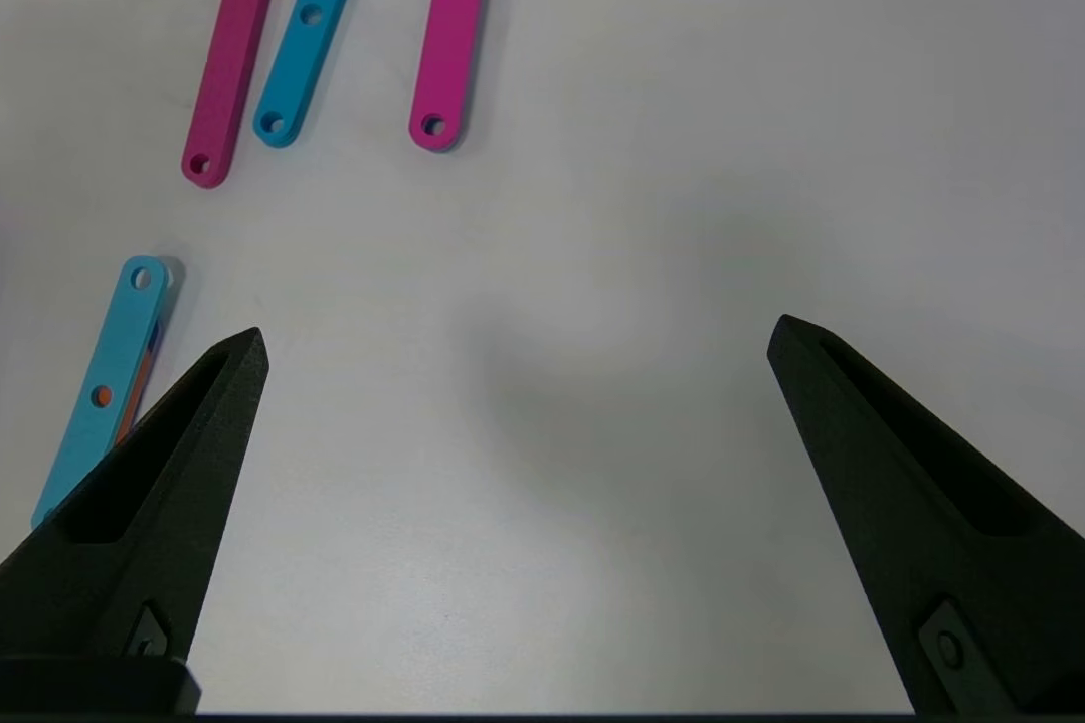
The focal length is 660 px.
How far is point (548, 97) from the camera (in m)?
0.263
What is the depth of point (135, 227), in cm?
28.2
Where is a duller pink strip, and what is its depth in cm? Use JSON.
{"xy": [443, 85], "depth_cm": 25.7}
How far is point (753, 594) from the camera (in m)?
0.224
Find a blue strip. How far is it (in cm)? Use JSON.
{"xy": [130, 322], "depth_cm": 26.2}
